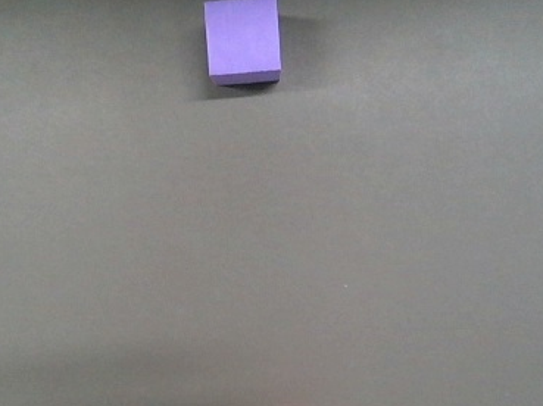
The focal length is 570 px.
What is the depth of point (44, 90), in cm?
55.2
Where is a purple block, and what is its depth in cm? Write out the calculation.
Pixel: (242, 30)
Edges: (206, 43), (278, 38)
Span in pixels = sqrt((278 - 206)^2 + (43 - 38)^2) = 72 px
True span ≈ 6.1 cm
Distance from the camera = focal length * true span / span in pixels = 570 * 6.1 / 72 = 48.3 cm
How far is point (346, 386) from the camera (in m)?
0.592
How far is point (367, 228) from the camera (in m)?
0.562
